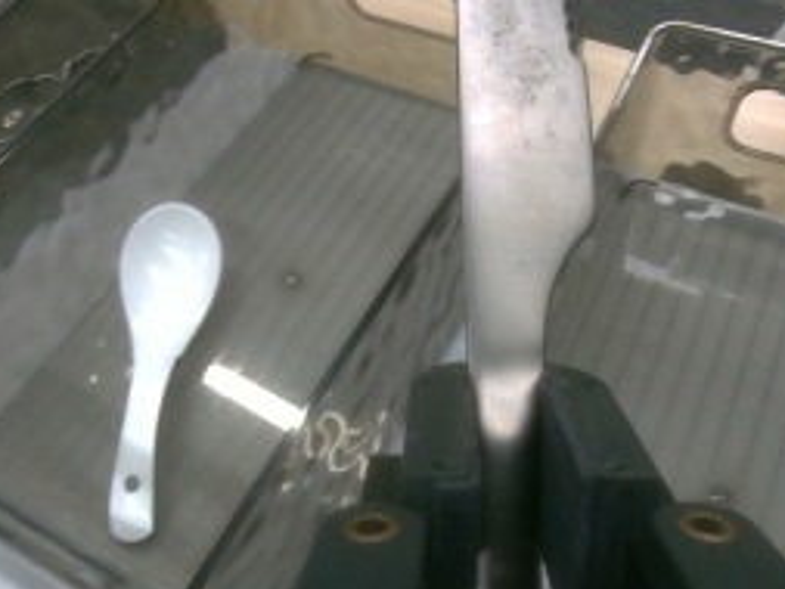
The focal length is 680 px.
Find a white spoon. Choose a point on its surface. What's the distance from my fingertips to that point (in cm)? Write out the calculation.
Where the fingertips would meet: at (495, 424), depth ≈ 11.2 cm
White spoon: at (172, 243), depth ≈ 27.3 cm
Forward = object depth - fingertip depth = 27.3 - 11.2 = 16.1 cm
Right of the fingertips ≈ -11.8 cm
Down from the fingertips ≈ -6.2 cm
Straight-line distance = sqrt(forward^2 + right^2 + down^2) = sqrt(16.1^2 + (-11.8)^2 + (-6.2)^2) = 20.9 cm
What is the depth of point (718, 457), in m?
0.24
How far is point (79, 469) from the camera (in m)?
0.25
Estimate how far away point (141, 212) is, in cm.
29.3
